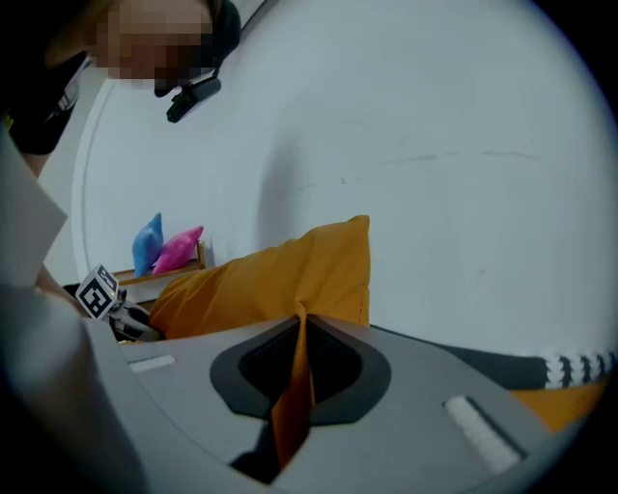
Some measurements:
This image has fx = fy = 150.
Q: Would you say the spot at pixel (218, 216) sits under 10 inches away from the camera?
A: nope
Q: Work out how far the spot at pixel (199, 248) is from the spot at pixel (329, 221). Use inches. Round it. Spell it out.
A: twenty-eight inches
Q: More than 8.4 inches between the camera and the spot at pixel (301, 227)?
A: yep
